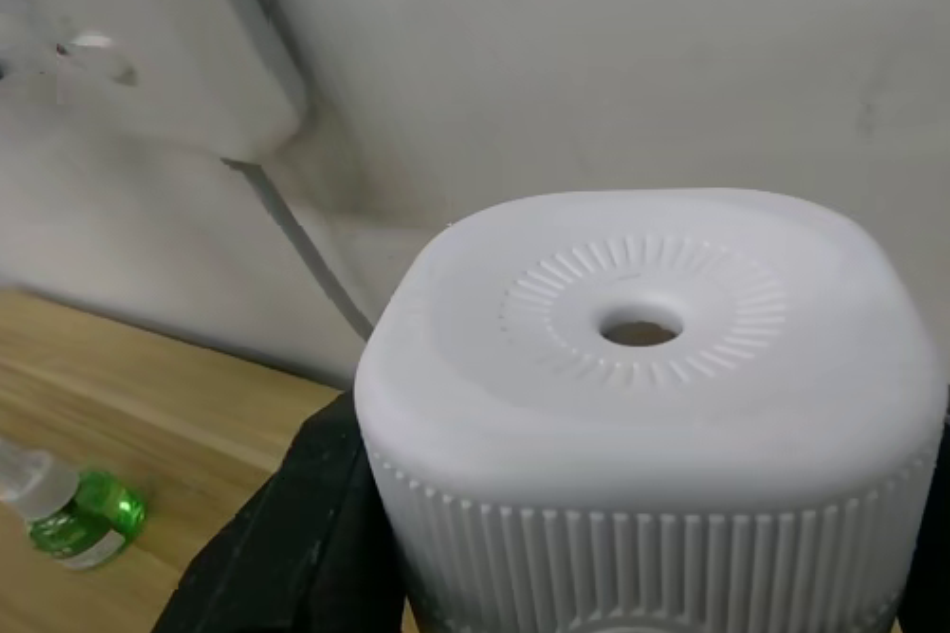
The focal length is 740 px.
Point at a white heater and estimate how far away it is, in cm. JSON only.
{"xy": [649, 469], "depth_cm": 5.8}
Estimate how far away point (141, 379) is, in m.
0.42
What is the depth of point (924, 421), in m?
0.06
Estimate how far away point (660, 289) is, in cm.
8.2
